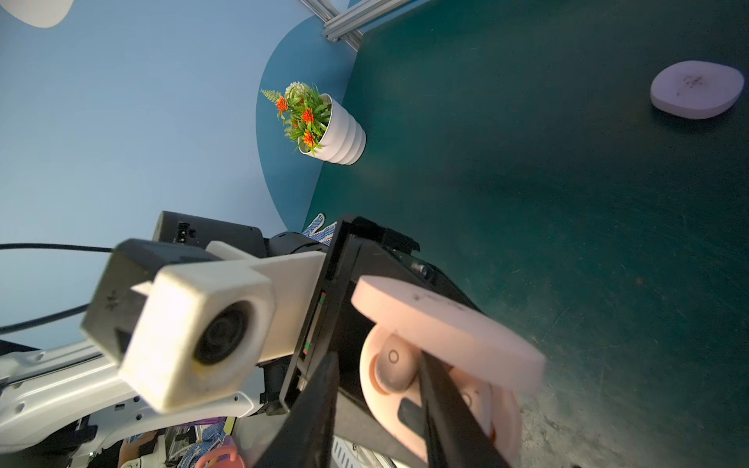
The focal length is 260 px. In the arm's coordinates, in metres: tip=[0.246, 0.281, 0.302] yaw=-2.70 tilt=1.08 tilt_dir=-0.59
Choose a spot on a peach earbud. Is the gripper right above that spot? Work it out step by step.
Peach earbud: pixel (391, 365)
Spot straight below the gripper: (374, 363)
Error right in the picture ≈ 0.007 m
Error up in the picture ≈ 0.000 m
Picture right, in the arm's axes = (cos(yaw), sin(yaw)) = (cos(-2.70), sin(-2.70)) = (-0.904, -0.427)
Picture up, in the arm's axes = (-sin(yaw), cos(yaw)) = (0.427, -0.904)
Move = error right × picture right + error up × picture up = 0.007 × (-0.904, -0.427) + 0.000 × (0.427, -0.904) = (-0.006, -0.003) m
Target = tip + move = (0.246, 0.281) + (-0.006, -0.003) = (0.240, 0.278) m
Length of the move = √((-0.006)² + (-0.003)²) = 0.007 m
Lined up (within 0.02 m)? 0.007 < 0.02, so yes
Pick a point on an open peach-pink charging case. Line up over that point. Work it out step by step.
Open peach-pink charging case: pixel (446, 324)
Spot straight below the gripper: (374, 363)
Error right in the picture ≈ 0.037 m
Error up in the picture ≈ 0.011 m
Picture right, in the arm's axes = (cos(yaw), sin(yaw)) = (cos(-2.70), sin(-2.70)) = (-0.904, -0.427)
Picture up, in the arm's axes = (-sin(yaw), cos(yaw)) = (0.427, -0.904)
Move = error right × picture right + error up × picture up = 0.037 × (-0.904, -0.427) + 0.011 × (0.427, -0.904) = (-0.029, -0.026) m
Target = tip + move = (0.246, 0.281) + (-0.029, -0.026) = (0.217, 0.255) m
Length of the move = √((-0.029)² + (-0.026)²) = 0.039 m
Lined up before the move (within 0.02 m)? 0.039 ≥ 0.02, so no
